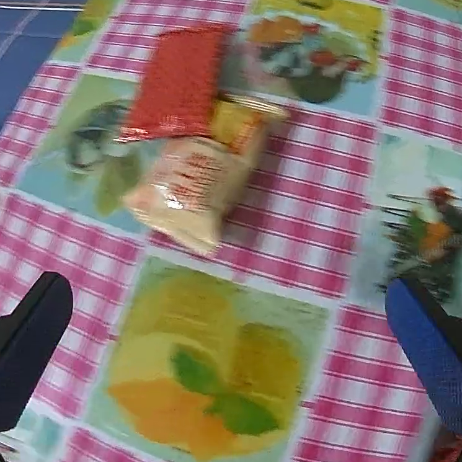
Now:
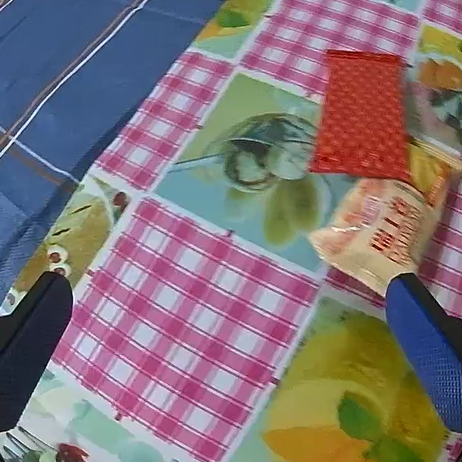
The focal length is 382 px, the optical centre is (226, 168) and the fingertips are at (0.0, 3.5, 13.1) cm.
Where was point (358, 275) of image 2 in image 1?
[170, 231]
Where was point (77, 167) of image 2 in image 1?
out of view
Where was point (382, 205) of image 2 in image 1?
[174, 161]
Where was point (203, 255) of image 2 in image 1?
[50, 233]
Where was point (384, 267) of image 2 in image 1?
[186, 219]
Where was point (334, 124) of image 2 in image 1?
[145, 99]
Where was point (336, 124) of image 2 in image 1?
[146, 98]
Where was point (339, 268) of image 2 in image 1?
[156, 227]
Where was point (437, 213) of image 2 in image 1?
[248, 160]
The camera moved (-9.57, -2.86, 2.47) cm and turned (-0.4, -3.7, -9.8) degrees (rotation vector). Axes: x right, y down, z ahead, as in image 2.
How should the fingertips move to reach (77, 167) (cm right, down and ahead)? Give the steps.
In image 1: out of view, so can't triangulate
Depth ≈ 25.9 cm
Right of the camera ≈ -10.7 cm
Down from the camera ≈ -0.1 cm
From the fingertips = (right, down, depth) - fingertips = (-10.7, -0.1, 25.9) - (0.0, 3.5, 13.1) = (-10.7, -3.6, 12.8) cm
Between the fingers? no
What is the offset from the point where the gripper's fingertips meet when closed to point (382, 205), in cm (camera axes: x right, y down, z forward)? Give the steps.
In image 1: (174, 161)
Lens distortion: noticeable, but triangulation still works here
Without the rotation = (174, 161) rotated by (0.4, 3.7, 9.8) degrees = (201, 152)
Parallax in x = 201 - 382 = -181 px
Pixels from centre = 201 - 226 = -25 px
Depth = (focal length × move right - pixels from centre × move ahead) / parallax = (382 × (-9.57) - (-25) × 2.47) / (-181) = (-3655.74 - (-61.75)) / (-181) = -3593.99 / (-181) = 19.9 cm
Right of the camera ≈ 8.7 cm
Down from the camera ≈ 2.0 cm
From the fingertips = (right, down, depth) - fingertips = (8.7, 2.0, 19.9) - (0.0, 3.5, 13.1) = (8.7, -1.5, 6.8) cm
Between the fingers? no
